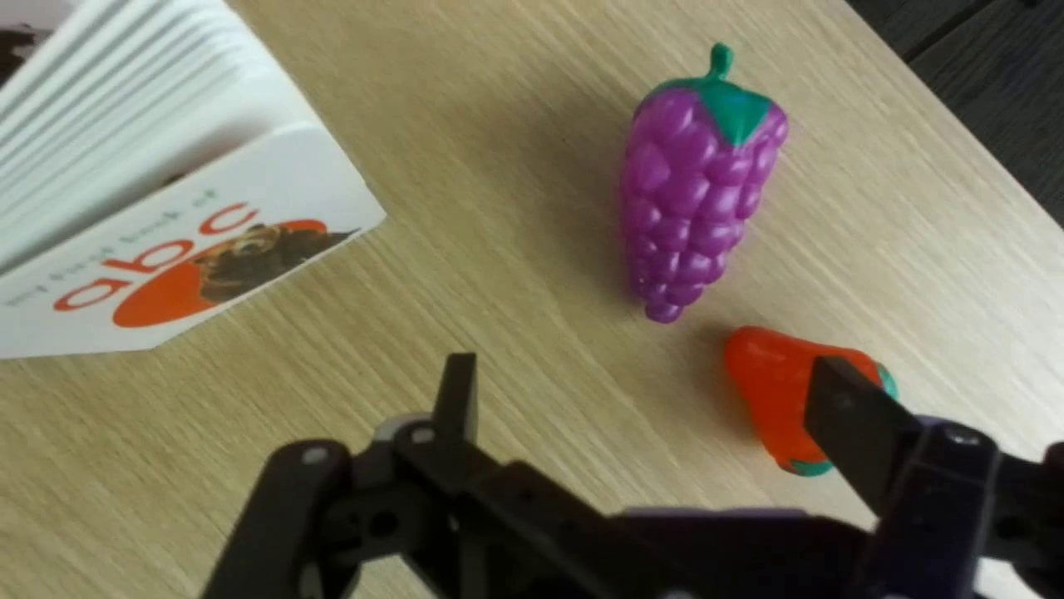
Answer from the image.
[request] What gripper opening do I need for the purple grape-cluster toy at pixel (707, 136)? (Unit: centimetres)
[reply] ~4.3cm.
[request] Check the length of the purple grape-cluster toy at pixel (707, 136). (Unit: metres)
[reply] ~0.070m.
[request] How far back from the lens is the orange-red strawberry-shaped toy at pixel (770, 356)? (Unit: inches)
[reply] ~7.9in.
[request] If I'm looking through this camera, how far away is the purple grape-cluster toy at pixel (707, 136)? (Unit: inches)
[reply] ~6.9in.
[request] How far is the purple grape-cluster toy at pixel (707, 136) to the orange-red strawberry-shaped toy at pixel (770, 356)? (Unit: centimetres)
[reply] ~7.6cm.
